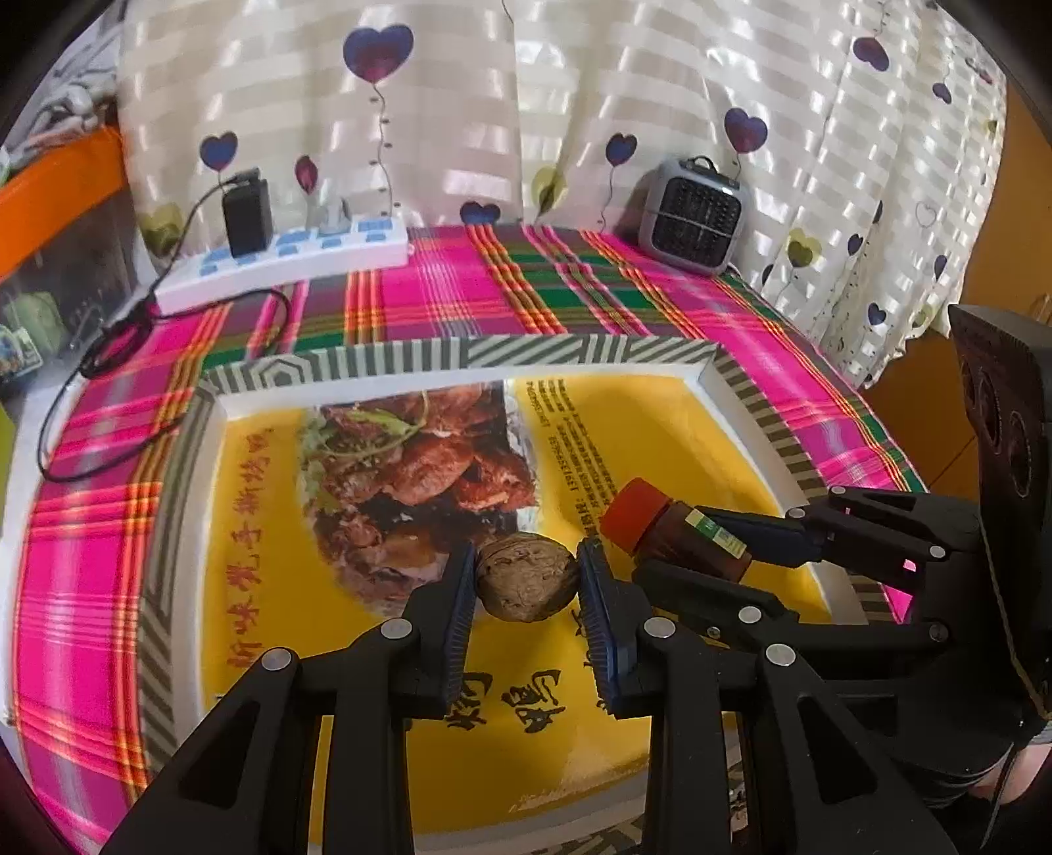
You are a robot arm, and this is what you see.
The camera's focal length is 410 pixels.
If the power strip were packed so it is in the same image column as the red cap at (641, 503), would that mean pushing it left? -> No
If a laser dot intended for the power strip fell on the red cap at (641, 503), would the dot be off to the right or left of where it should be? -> Right
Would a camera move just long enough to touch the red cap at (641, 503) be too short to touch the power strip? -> Yes
